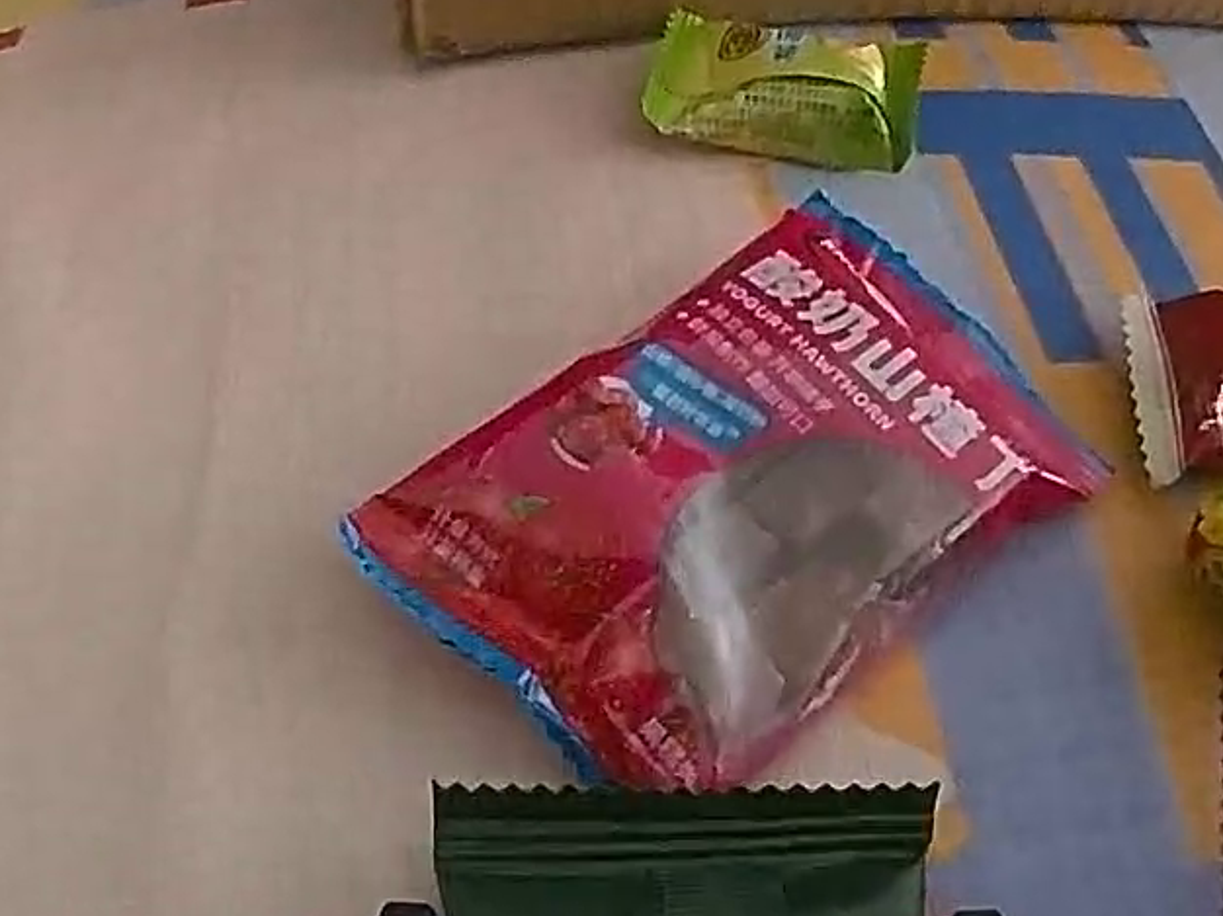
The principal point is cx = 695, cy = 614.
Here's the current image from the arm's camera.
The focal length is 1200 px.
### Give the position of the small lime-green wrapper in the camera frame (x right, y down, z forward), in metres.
[0.013, -0.084, 0.173]

